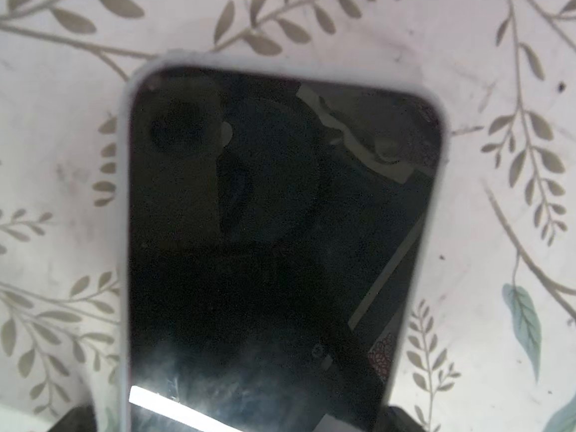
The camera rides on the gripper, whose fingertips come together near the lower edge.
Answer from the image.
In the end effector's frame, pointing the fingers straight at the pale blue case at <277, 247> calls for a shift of 1 cm to the right and 5 cm up.
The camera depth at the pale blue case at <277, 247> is 9 cm.
